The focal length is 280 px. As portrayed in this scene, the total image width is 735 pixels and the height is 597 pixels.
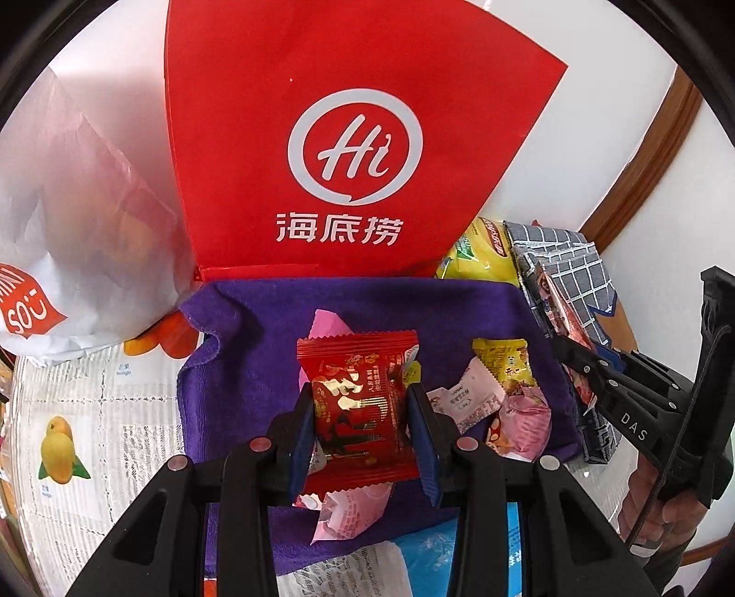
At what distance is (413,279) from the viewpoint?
0.26m

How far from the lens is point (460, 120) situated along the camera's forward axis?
5.28 inches

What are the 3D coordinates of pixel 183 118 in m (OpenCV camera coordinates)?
(-0.094, -0.106, 0.098)

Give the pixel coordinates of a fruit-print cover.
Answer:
(92, 413)

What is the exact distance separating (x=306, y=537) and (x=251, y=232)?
0.684ft

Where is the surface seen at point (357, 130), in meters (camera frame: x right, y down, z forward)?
(-0.002, -0.109, 0.136)

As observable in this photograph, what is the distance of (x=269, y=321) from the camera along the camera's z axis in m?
0.24

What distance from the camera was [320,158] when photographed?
149 mm

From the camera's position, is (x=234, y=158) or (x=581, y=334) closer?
(x=234, y=158)

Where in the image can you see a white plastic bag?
[69,221]

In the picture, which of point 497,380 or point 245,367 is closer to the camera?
point 245,367

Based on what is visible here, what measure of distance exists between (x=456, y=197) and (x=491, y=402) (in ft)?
0.57

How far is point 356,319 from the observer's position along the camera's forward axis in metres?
0.26

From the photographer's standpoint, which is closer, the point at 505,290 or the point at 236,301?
the point at 236,301

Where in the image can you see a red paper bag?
(349,152)

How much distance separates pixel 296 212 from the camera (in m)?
0.18

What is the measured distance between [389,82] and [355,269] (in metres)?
0.16

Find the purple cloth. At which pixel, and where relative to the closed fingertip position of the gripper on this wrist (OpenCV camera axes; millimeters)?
(257, 331), offset (-88, -24, 99)

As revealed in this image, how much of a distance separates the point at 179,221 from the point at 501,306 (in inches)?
13.58

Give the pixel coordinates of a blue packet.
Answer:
(427,560)

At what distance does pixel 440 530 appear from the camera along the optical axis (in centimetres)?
13.5

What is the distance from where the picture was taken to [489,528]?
4.3 cm

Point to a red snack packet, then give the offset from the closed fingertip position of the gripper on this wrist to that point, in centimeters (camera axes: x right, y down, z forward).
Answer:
[359, 409], offset (-0.1, 0.0, -2.7)
